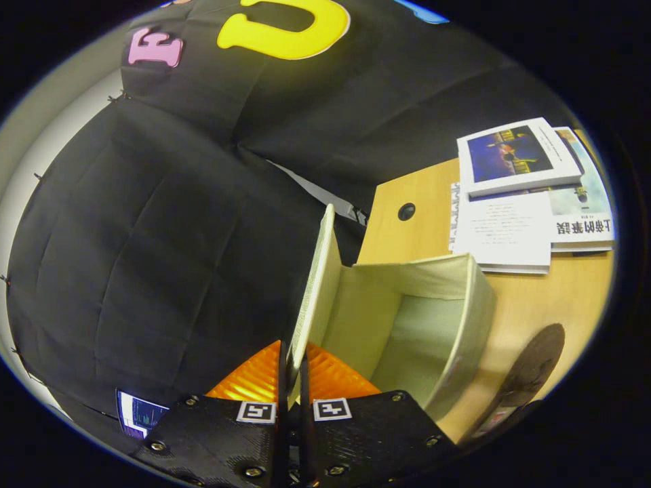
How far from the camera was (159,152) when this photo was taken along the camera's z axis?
2.030 ft

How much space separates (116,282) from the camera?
1.619ft

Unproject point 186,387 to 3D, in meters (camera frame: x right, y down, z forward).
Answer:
(-0.517, 0.646, 0.561)

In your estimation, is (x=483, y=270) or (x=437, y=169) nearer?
(x=483, y=270)

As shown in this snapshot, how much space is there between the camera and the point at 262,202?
83.2 centimetres

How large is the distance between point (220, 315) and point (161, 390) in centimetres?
47.9

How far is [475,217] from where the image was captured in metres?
0.297

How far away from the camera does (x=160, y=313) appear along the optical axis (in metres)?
0.574

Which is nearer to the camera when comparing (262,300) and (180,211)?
(180,211)

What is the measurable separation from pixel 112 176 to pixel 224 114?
1.678 ft

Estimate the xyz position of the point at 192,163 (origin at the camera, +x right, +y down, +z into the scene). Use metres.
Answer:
(-0.495, -0.365, 0.691)

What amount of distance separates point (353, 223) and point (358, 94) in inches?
27.19

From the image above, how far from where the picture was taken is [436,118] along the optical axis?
16.89 inches

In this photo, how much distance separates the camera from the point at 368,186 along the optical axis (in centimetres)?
80.7

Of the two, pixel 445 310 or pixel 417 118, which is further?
pixel 417 118

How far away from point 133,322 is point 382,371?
0.785m

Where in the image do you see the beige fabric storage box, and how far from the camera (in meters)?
(465, 318), 0.164 meters

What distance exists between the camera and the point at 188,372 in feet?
1.913

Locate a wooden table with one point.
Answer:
(557, 298)
